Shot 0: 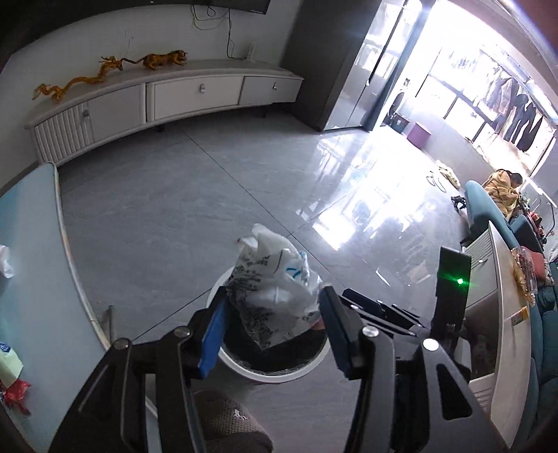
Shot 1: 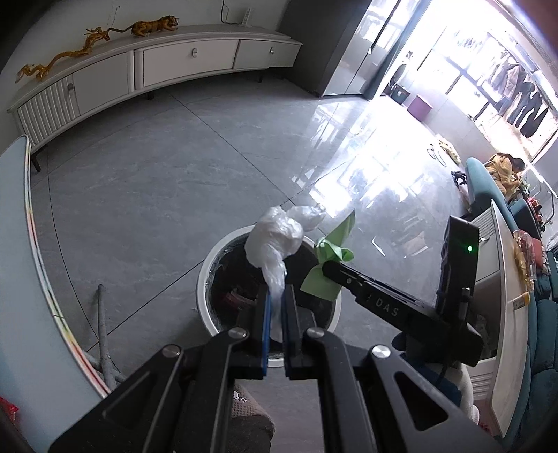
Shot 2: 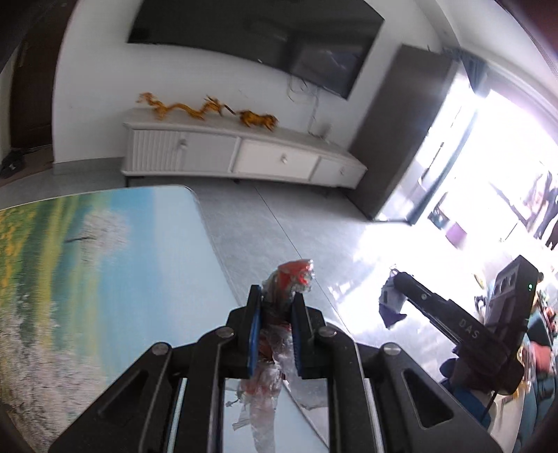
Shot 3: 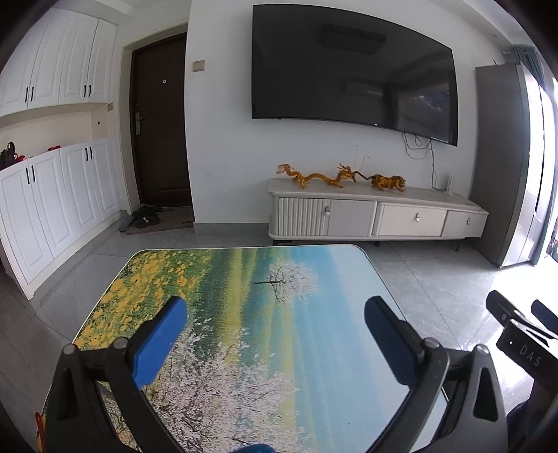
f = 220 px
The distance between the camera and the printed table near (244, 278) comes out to 411 millimetres.
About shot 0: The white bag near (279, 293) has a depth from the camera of 115 millimetres.
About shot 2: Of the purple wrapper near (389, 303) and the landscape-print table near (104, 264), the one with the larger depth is the landscape-print table.
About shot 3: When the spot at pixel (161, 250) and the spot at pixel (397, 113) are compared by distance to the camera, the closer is the spot at pixel (161, 250).
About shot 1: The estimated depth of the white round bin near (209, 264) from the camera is 331 millimetres.
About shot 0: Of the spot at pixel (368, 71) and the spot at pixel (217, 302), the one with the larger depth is the spot at pixel (368, 71).
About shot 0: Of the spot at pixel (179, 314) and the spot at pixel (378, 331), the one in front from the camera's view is the spot at pixel (378, 331).
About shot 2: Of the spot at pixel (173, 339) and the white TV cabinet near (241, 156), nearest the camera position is the spot at pixel (173, 339).
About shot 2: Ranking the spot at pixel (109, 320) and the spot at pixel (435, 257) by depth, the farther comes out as the spot at pixel (435, 257).
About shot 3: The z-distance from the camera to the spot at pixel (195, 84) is 1117 millimetres.
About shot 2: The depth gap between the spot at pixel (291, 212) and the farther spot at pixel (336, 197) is 469 millimetres.
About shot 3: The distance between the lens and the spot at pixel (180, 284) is 389 millimetres.
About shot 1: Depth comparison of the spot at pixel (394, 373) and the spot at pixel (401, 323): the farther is the spot at pixel (401, 323).
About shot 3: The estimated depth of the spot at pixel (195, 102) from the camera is 1178 millimetres.
